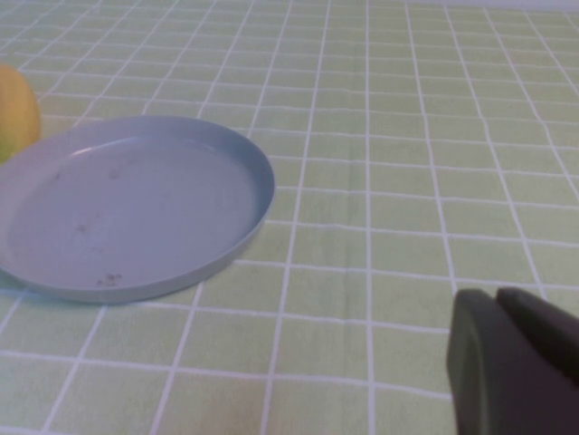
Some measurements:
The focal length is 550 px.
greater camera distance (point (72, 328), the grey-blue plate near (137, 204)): the grey-blue plate near (137, 204)
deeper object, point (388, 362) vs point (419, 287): point (419, 287)
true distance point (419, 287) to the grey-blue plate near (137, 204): 20 cm
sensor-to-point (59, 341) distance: 29 cm
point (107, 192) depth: 39 cm
